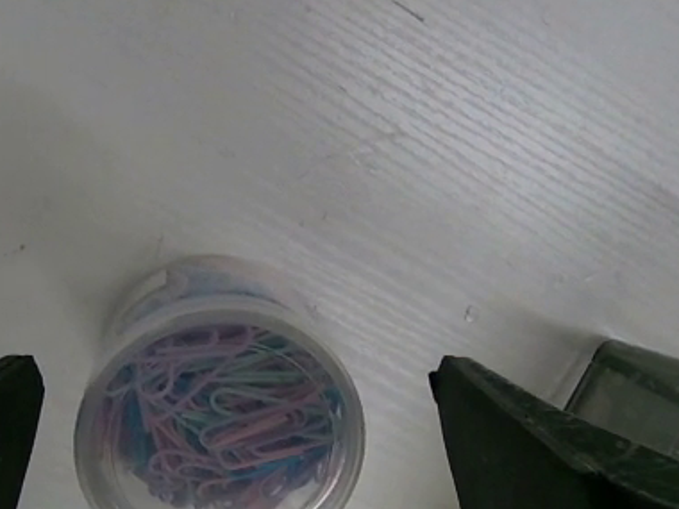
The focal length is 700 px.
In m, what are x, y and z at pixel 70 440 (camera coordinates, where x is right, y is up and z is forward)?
(-0.073, -0.050, 0.181)

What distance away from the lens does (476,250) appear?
196 mm

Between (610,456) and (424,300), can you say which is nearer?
(610,456)

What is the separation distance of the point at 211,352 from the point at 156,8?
0.282 ft

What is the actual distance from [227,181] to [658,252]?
0.406ft

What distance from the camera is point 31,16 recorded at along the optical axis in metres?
0.16

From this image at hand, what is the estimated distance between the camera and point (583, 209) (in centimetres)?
20.1

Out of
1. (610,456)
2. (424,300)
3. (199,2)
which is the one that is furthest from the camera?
(424,300)

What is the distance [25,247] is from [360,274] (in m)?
0.09

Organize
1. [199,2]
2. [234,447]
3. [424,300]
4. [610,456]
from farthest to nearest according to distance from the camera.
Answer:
[424,300], [199,2], [234,447], [610,456]

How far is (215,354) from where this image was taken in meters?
0.14

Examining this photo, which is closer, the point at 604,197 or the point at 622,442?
the point at 622,442

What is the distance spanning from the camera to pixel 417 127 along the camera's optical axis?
0.611ft

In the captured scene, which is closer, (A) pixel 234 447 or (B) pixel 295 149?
(A) pixel 234 447

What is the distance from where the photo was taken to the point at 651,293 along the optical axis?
0.21 metres

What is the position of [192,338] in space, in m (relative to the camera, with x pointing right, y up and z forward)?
(-0.029, -0.017, 0.136)

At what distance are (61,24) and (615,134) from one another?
14.6cm

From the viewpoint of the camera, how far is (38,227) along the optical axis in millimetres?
169

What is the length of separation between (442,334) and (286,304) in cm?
4.5

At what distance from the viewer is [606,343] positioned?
20.8cm

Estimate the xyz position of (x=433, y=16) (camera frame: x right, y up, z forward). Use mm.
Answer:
(23, 59, 182)

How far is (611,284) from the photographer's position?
20.7cm

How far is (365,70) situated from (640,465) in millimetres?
121
